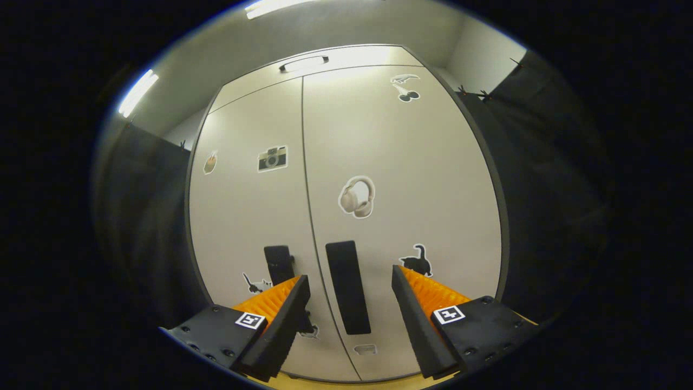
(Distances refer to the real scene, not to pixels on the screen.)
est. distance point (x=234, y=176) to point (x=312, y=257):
18 centimetres
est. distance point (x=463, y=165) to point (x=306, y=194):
22 centimetres
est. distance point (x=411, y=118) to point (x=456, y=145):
8 centimetres
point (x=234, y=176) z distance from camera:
23 centimetres
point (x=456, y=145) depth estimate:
20 centimetres
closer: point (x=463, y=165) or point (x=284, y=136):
point (x=463, y=165)
